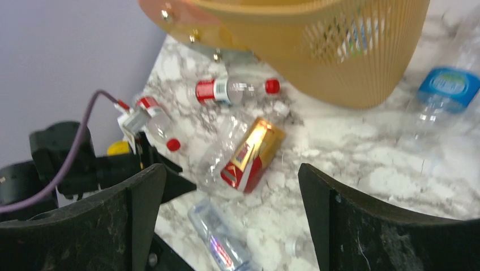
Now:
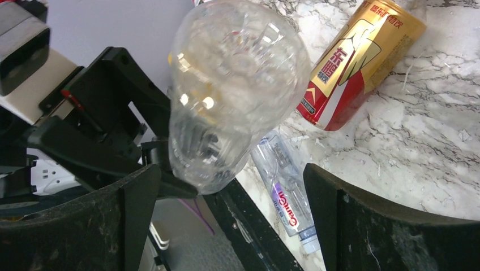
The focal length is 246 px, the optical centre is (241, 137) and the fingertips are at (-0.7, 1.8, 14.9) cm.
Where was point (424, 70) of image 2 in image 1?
[289, 155]
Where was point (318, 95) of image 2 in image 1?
[237, 170]
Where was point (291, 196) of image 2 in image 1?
[225, 247]
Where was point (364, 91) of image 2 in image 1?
[262, 167]
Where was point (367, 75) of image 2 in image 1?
[262, 158]
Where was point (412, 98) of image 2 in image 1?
[287, 170]
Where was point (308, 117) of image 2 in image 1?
[232, 184]
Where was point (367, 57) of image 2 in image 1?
[261, 148]
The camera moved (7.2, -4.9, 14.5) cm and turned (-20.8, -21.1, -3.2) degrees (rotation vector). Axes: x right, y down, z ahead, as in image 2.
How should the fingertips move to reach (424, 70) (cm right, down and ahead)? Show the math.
Match in image 1: (289, 155)
Lens distortion: small, but the parallax is too slight for a reliable depth
Depth by eye ≈ 25.1 cm
Right of the camera ≈ 18.9 cm
Down from the camera ≈ -6.9 cm
Offset = (right, down, depth) - fingertips = (18.9, -6.9, 25.1) - (-0.7, 1.8, 14.9) = (19.6, -8.7, 10.2) cm
Between the fingers? no
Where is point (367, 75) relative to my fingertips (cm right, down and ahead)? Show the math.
Match in image 1: (262, 158)
Lens distortion: small
Corrected for the turn = (262, 158) rotated by (20.8, 21.1, 3.2) degrees = (366, 67)
Parallax in y = 67 - 75 = -8 px, too small to triangulate
Depth by eye ≈ 24.7 cm
Right of the camera = (x - centre x) · depth / focal length = (367 - 241) · 24.7 / 246 = 12.7 cm
Down from the camera = (y - centre y) · depth / focal length = (75 - 137) · 24.7 / 246 = -6.2 cm
Offset = (right, down, depth) - fingertips = (12.7, -6.2, 24.7) - (-0.7, 1.8, 14.9) = (13.4, -8.0, 9.8) cm
Between the fingers? no
